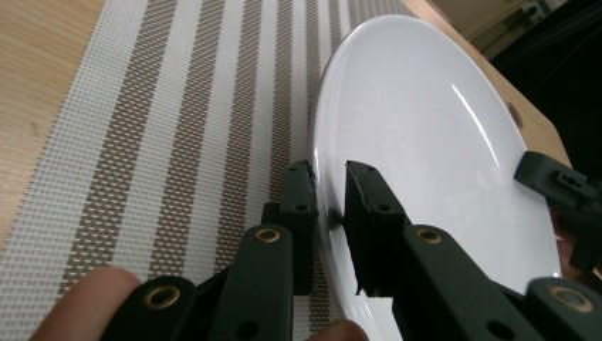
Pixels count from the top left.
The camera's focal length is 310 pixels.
I need to know which of the surface at [34, 300] and the surface at [102, 111] is farther from the camera. Answer in a sentence.
For the surface at [34, 300] versus the surface at [102, 111], the deeper object is the surface at [102, 111].
Are the camera and the surface at [535, 58] more than 70 cm apart? (yes/no)
Yes.
What is the distance between the camera and the surface at [249, 19]? Answer in a sentence.
The surface at [249, 19] has a depth from the camera of 17.3 cm.
The surface at [202, 26] or the surface at [75, 37], which one's closer? Answer in a sentence.
For the surface at [75, 37] versus the surface at [202, 26], closer to the camera is the surface at [75, 37].
Estimate depth: the surface at [574, 142]. Answer in a sentence.
From where the picture was taken, the surface at [574, 142] is about 126.5 cm away.
So how far is the surface at [75, 37] from the surface at [535, 58]? Answer in a sentence.
Between the surface at [75, 37] and the surface at [535, 58], the distance is 181.6 cm.
The surface at [102, 111] is how far from the surface at [34, 300]? Answer in a sentence.
The vector from the surface at [34, 300] to the surface at [102, 111] has a length of 6.3 cm.
Checking: how far is the surface at [249, 19] from the surface at [574, 142]? Answer in a sentence.
The 3D distance between the surface at [249, 19] and the surface at [574, 142] comes to 159.3 cm.
